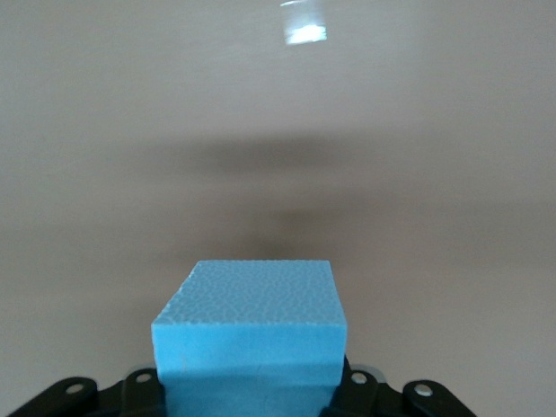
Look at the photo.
> Need depth of the point at (104, 199) from the camera. I need it in centimetres.
29.5 centimeters
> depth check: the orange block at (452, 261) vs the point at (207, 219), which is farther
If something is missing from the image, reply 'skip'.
skip
> From the blue block at (249, 339), how far is the point at (280, 274) in centimetres? If something is missing from the image, reply 'skip'.
4.0 centimeters
